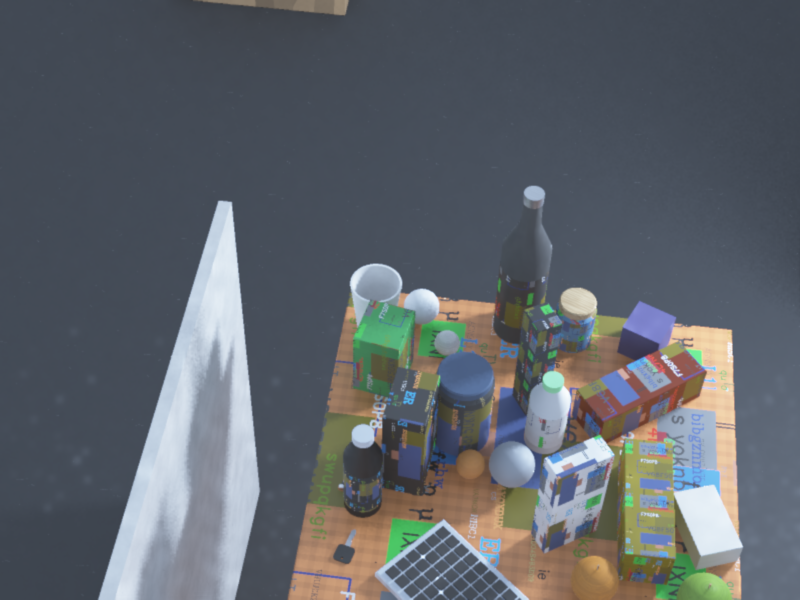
Is the box @ (382, 346) at less than 5 ft from the camera?
no

Is point (665, 551) more than 4 ft from where the picture was taken?
yes

For point (283, 575) and the bottle @ (547, 414), whose distance to the camera is larger?
The more distant is point (283, 575).

What's the camera depth reading for the jar @ (576, 319)?
Its depth is about 7.0 ft.

